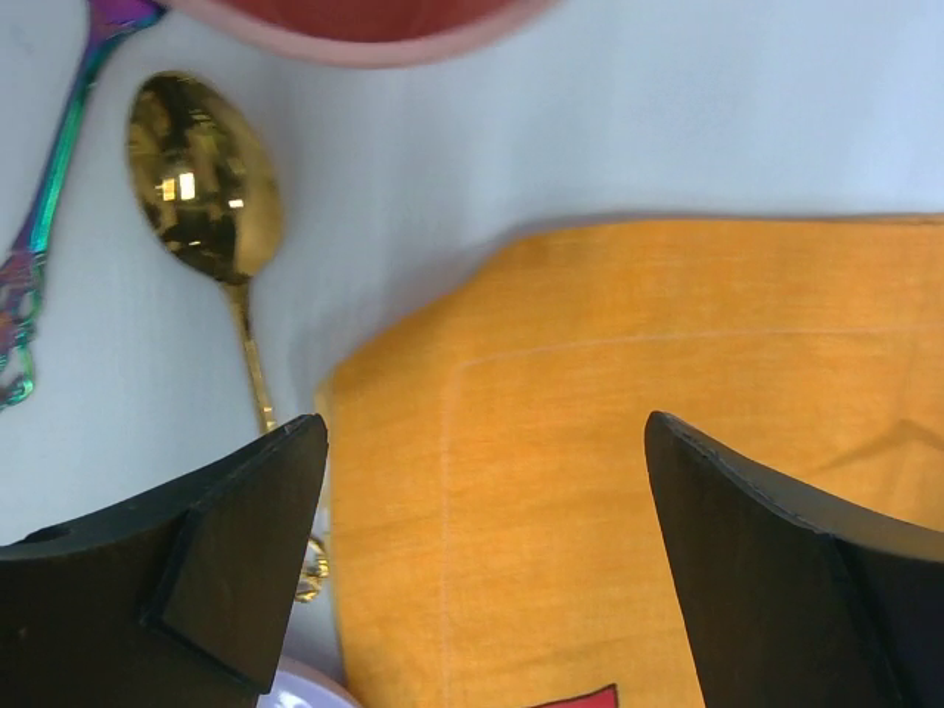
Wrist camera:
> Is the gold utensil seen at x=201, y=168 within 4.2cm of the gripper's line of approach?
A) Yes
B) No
B) No
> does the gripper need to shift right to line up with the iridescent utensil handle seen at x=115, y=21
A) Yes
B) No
B) No
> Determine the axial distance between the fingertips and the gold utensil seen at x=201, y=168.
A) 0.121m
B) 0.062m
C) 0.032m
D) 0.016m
B) 0.062m
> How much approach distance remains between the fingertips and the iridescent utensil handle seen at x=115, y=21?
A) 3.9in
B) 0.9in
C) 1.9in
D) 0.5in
A) 3.9in
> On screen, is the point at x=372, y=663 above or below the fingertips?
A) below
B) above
A) below
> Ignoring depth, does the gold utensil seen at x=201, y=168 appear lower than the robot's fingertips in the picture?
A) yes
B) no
B) no
